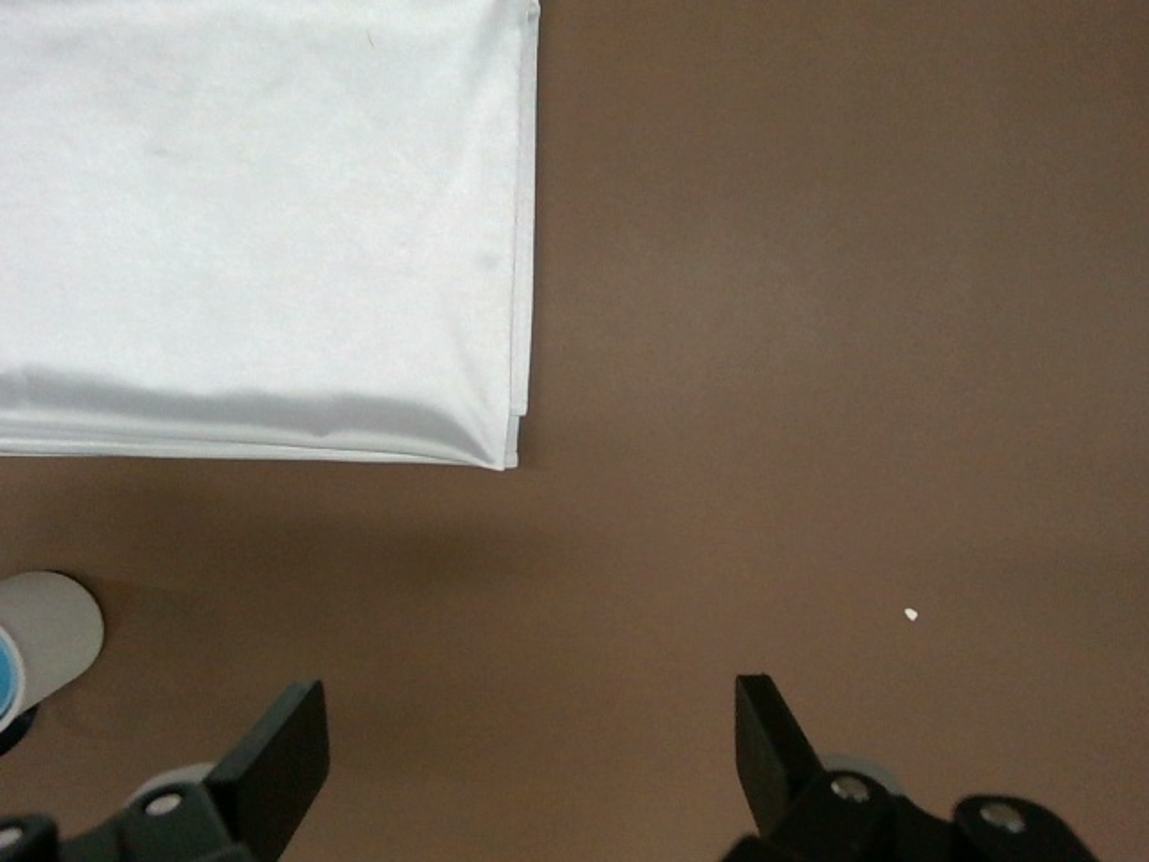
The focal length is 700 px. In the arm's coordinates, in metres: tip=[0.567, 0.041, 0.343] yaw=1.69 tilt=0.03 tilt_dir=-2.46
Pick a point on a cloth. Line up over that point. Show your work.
Cloth: at (270, 202)
Spot straight below the gripper: (567, 473)
Error right in the image: about -0.206 m
Error up in the image: about 0.195 m
Image right, in the arm's axes = (cos(yaw), sin(yaw)) = (cos(1.69), sin(1.69)) = (-0.119, 0.993)
Image up, in the arm's axes = (-sin(yaw), cos(yaw)) = (-0.993, -0.119)
Move = error right * image right + error up * image up = -0.206 * (-0.119, 0.993) + 0.195 * (-0.993, -0.119) = (-0.169, -0.228) m
New position = tip + move = (0.567, 0.041) + (-0.169, -0.228) = (0.398, -0.187) m
Length of the move = sqrt((-0.169)^2 + (-0.228)^2) = 0.284 m
Lined up already (within 0.02 m)? 0.284 >= 0.02, so no
